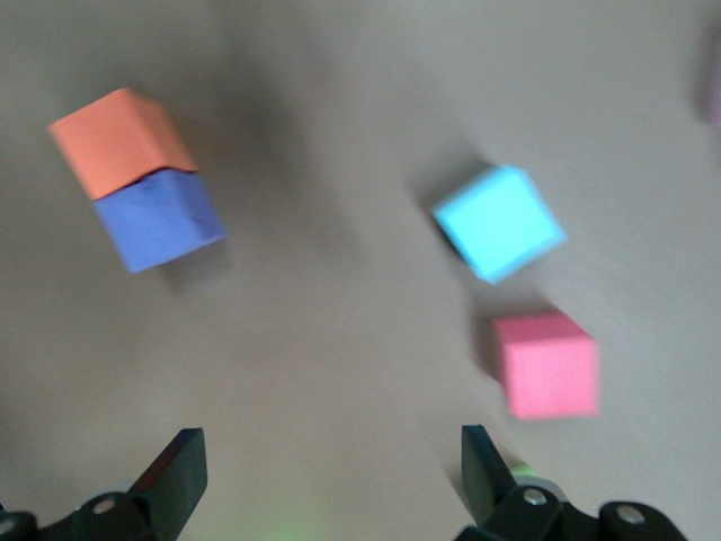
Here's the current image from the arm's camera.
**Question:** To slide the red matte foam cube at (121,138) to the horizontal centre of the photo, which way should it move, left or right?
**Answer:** right

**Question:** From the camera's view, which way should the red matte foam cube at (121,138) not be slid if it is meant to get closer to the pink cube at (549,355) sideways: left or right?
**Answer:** left

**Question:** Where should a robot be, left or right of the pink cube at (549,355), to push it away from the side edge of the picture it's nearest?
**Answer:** right

